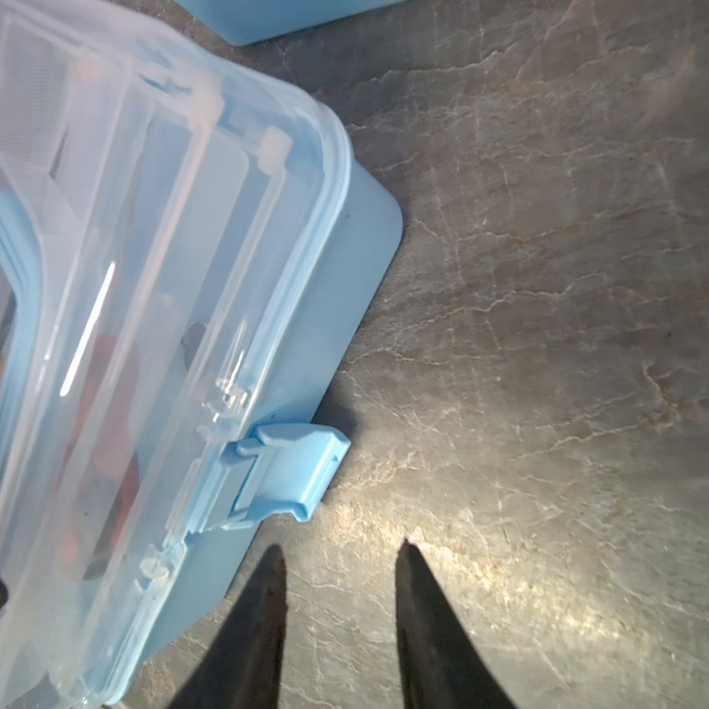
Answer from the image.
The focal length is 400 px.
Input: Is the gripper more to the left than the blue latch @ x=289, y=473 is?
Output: No.
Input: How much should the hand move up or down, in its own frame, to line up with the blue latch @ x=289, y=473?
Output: Down 1.6 inches.
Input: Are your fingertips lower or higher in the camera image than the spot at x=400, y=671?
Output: Higher.
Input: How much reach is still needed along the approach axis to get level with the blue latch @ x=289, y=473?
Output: Around 2.9 inches.
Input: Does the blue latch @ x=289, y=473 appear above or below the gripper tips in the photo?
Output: Above.
